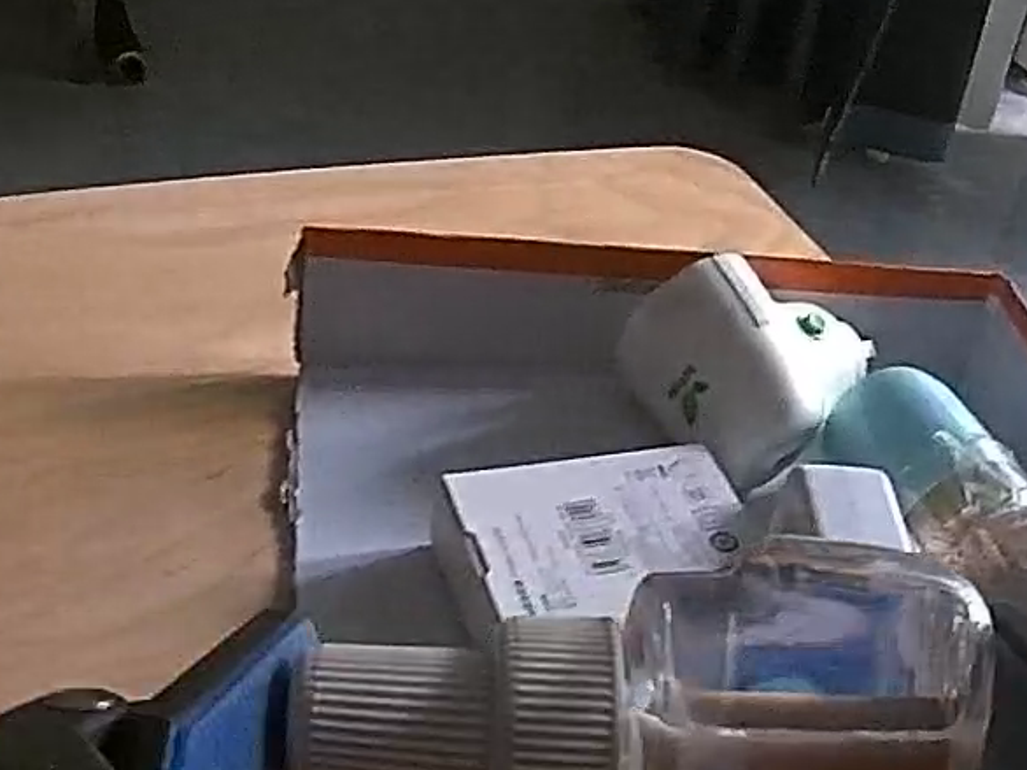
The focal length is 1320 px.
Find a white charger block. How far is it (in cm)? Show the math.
Position in the image: (738, 374)
Edges: (654, 291), (818, 429)
Apparent size = √((818 − 654)² + (429 − 291)²) = 214 px
Real size ≈ 5.9 cm
Depth = focal length × real size / apparent size = 1320 × 5.9 / 214 = 36.4 cm
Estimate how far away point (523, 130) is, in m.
1.311
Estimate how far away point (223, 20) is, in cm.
138.2
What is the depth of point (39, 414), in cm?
34.0
